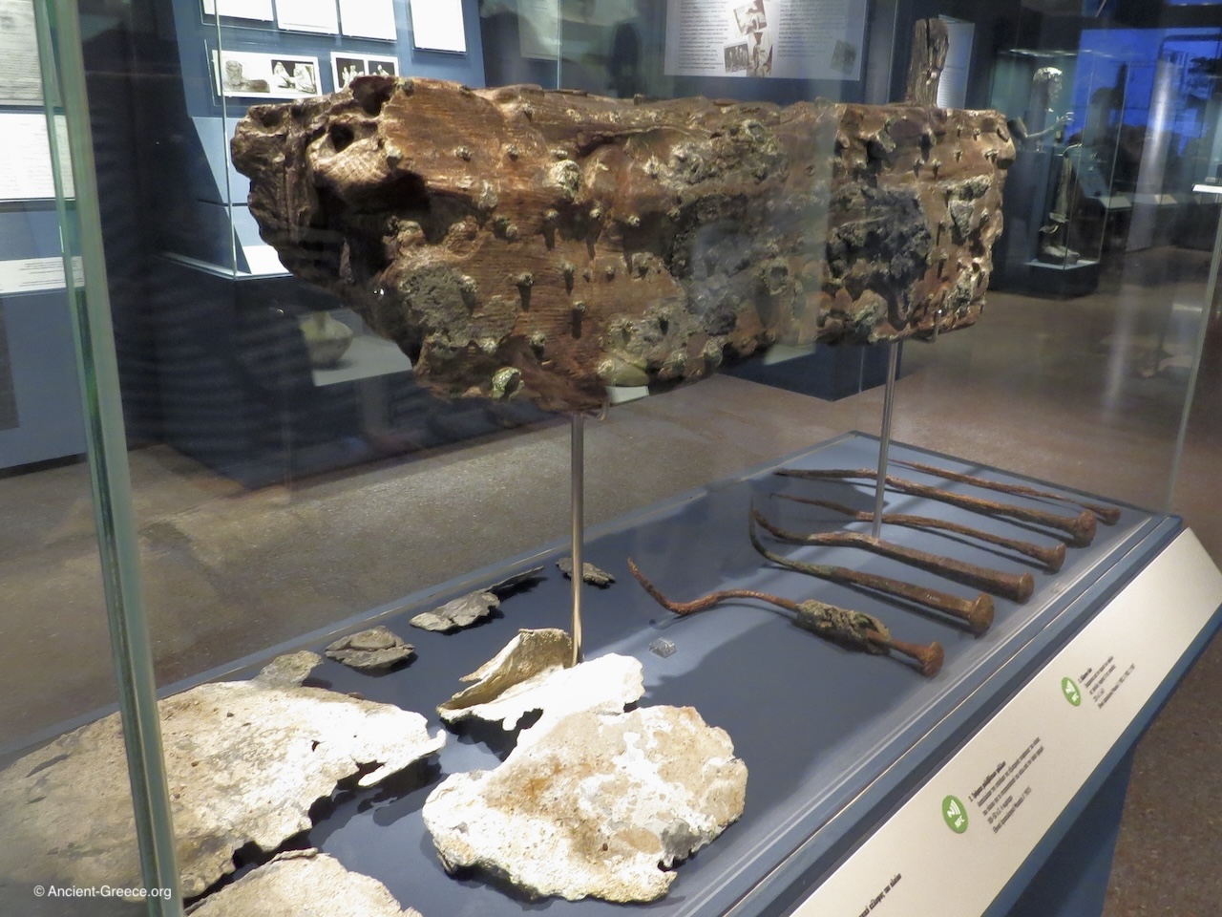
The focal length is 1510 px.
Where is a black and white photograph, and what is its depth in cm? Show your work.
Position in the image: (265, 74)
Endpoints: (217, 71), (318, 79)
Size in the image = √((318 - 217)² + (79 - 71)²) = 101 px
Real size ≈ 19.0 cm
Distance from the camera = focal length · real size / size in the image = 1510 · 19.0 / 101 = 284.1 cm
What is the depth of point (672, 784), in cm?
315.6
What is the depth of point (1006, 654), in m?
3.958
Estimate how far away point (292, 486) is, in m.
3.168
